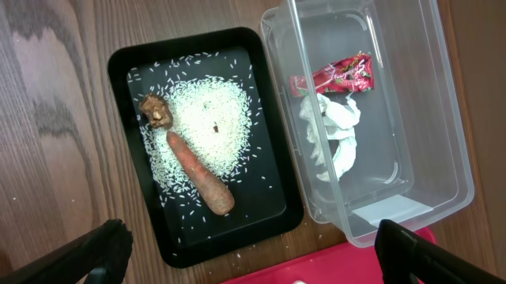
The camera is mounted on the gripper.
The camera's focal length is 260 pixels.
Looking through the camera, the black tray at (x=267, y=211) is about 372 millimeters away.
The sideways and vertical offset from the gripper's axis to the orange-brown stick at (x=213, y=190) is 50 millimeters left and 124 millimeters down.
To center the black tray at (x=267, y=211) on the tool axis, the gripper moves 20 millimeters right and 182 millimeters down.
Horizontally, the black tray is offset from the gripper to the right.
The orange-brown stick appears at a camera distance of 324 millimeters.
